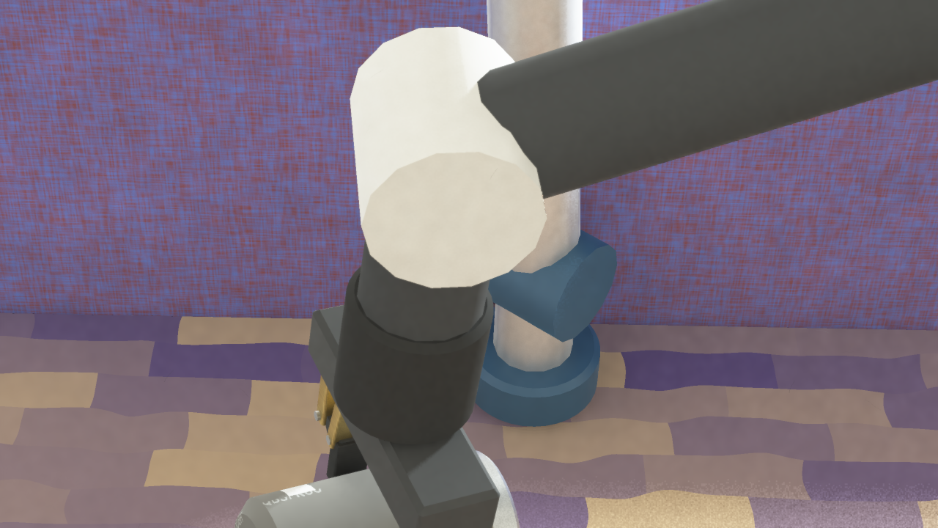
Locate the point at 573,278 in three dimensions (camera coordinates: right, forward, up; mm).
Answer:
(61, 1129, -8)

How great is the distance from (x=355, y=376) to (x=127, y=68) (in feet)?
1.46

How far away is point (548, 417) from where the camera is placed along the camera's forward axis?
3.943 ft

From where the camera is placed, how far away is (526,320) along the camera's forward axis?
115.5 cm

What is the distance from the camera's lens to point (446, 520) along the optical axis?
2.459ft

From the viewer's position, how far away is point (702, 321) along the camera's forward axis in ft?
4.20

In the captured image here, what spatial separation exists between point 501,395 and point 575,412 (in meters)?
0.05

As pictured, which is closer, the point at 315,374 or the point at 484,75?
the point at 484,75

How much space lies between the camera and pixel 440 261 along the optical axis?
0.69 meters

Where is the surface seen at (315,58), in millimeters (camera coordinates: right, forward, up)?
(-90, 1128, 120)

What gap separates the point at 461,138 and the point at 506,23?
351 mm

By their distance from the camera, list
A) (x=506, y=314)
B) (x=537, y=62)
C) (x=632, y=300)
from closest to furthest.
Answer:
1. (x=537, y=62)
2. (x=506, y=314)
3. (x=632, y=300)

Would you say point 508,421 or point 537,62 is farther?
point 508,421

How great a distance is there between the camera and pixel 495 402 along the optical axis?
1202 mm

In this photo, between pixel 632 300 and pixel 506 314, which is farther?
pixel 632 300

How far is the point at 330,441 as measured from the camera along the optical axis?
0.85 metres

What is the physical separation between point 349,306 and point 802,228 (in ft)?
1.80

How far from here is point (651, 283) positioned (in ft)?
4.12

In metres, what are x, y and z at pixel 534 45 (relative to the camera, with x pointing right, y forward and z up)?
(0.034, 1.002, 0.114)

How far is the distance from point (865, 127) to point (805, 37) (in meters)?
0.53

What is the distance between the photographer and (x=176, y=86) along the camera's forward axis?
44.97 inches

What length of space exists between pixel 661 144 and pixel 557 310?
466 millimetres

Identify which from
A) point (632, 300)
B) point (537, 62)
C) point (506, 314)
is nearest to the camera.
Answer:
point (537, 62)
